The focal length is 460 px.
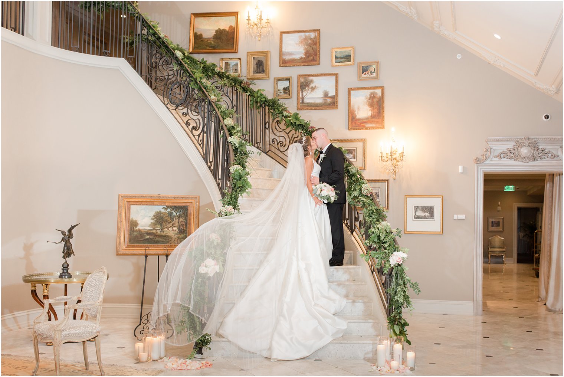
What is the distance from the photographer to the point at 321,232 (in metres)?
5.62

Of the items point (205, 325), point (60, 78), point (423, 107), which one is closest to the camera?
point (205, 325)

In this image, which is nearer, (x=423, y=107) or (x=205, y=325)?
(x=205, y=325)

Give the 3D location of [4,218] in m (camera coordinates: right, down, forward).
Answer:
(-3.95, 0.43, 6.50)

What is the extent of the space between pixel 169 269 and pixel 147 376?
103 centimetres

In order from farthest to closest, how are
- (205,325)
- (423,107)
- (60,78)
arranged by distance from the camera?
(423,107), (60,78), (205,325)

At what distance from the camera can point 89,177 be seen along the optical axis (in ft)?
24.0

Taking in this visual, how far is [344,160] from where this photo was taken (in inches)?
265

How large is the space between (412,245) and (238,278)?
4.70m

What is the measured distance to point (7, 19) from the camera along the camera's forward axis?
7.02m

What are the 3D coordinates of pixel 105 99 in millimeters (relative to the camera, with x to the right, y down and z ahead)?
(-2888, -1460, 7469)

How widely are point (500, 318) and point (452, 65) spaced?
4.70m

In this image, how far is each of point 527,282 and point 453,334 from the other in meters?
7.66

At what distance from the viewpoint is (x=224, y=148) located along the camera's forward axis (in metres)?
6.62

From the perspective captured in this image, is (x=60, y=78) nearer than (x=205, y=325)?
No

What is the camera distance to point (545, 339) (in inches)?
250

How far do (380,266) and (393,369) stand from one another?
125cm

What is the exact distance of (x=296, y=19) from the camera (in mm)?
9484

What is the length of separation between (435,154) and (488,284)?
565cm

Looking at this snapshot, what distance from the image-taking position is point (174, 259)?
4648 millimetres

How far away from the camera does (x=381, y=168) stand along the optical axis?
28.9 ft

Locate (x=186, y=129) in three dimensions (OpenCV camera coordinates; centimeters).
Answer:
(-160, -98, 762)

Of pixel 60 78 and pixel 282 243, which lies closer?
pixel 282 243
